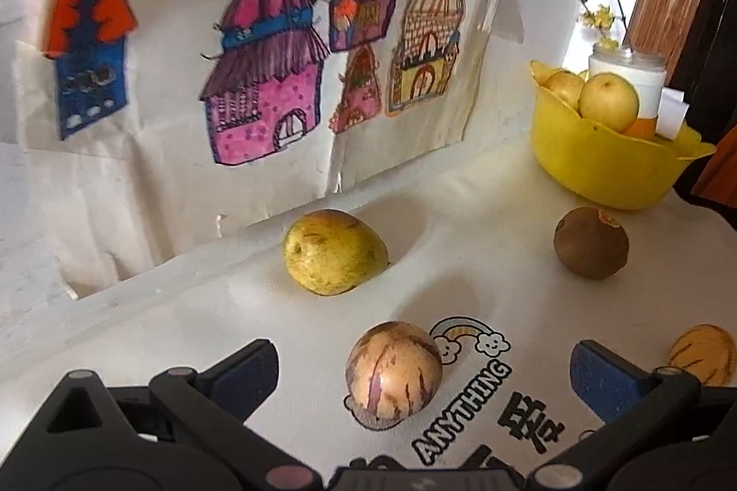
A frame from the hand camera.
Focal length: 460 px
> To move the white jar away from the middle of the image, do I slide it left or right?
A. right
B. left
A.
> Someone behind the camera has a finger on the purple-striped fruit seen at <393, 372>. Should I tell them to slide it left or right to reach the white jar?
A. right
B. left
A.
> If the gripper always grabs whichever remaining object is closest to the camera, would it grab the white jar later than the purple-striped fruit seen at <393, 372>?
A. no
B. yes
B.
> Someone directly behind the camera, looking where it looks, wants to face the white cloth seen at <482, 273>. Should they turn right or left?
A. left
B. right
B.
